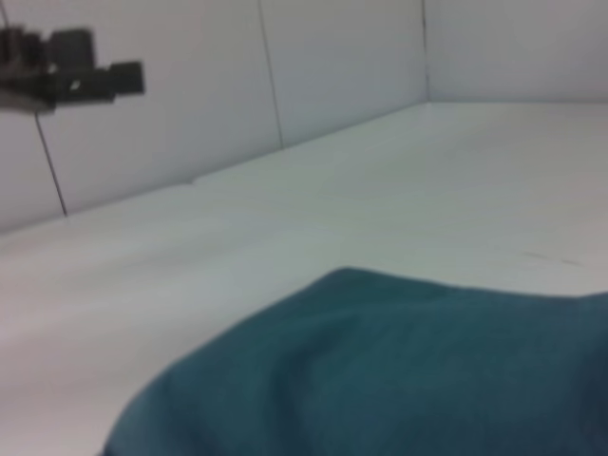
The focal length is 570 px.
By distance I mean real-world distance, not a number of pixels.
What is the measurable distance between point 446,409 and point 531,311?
0.389ft

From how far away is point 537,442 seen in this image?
0.270 meters

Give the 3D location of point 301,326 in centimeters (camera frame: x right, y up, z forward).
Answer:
(-0.6, -6.8, 40.1)

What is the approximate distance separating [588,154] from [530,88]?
1.256ft

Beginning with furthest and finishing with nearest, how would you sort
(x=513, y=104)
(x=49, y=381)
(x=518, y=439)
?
(x=513, y=104) → (x=49, y=381) → (x=518, y=439)

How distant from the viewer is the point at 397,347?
0.361 m

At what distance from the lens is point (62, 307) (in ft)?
1.640

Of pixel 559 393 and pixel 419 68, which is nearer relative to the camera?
pixel 559 393

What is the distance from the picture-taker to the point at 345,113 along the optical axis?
1106 millimetres

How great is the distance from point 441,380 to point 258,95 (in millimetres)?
735

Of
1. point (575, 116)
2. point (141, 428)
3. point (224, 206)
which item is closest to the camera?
point (141, 428)

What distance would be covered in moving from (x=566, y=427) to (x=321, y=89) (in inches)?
33.91

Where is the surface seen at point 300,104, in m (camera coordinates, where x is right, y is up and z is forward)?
(-0.016, 0.225, 1.032)

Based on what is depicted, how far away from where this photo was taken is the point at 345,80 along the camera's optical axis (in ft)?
3.576

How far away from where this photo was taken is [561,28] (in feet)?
3.205

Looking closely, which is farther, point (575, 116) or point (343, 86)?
point (343, 86)

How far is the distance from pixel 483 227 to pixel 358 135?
534mm

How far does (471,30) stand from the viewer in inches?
43.47

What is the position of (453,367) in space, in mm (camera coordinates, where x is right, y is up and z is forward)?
(83, -80, 335)

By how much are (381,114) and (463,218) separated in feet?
2.107

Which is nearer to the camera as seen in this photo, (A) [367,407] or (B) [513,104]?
(A) [367,407]

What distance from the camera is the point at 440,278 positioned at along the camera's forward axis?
44.7 centimetres

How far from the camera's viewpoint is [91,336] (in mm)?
441
